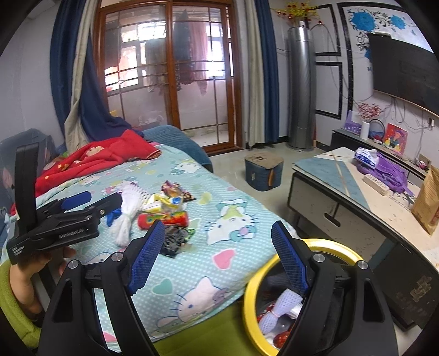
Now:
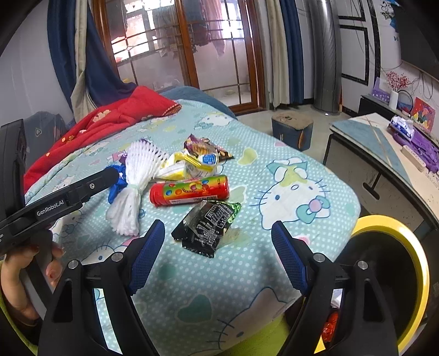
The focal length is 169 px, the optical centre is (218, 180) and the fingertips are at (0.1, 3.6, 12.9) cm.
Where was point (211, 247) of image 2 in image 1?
[174, 252]
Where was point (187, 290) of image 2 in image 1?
[158, 276]
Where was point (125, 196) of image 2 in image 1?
[121, 221]
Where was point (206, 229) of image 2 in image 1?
[171, 242]
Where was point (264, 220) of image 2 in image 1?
[209, 239]
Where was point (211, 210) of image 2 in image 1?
[175, 232]
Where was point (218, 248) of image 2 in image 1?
[178, 253]
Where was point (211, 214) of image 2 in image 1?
[175, 234]
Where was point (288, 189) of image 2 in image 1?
[227, 221]
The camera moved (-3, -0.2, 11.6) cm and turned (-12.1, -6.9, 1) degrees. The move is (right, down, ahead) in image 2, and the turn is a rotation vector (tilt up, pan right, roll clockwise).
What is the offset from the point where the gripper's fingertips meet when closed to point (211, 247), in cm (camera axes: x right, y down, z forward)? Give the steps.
Match in image 1: (174, 252)
Lens distortion: too large to triangulate
Depth by eye ≈ 14.1 cm
Right of the camera ≈ -0.6 cm
Down from the camera ≈ 6.0 cm
From the fingertips = (right, down, depth) - fingertips = (-0.6, 6.0, 14.1) - (0.1, 3.6, 12.9) = (-0.7, 2.4, 1.2) cm
Would closing now pinch that exact spot? no
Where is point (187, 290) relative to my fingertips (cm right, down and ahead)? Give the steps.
Match in image 1: (158, 276)
Lens distortion: too large to triangulate
Depth by eye ≈ 12.0 cm
Right of the camera ≈ -2.6 cm
Down from the camera ≈ 9.4 cm
From the fingertips = (right, down, depth) - fingertips = (-2.6, 9.4, 12.0) - (0.1, 3.6, 12.9) = (-2.7, 5.8, -0.9) cm
Would closing now pinch that exact spot? no
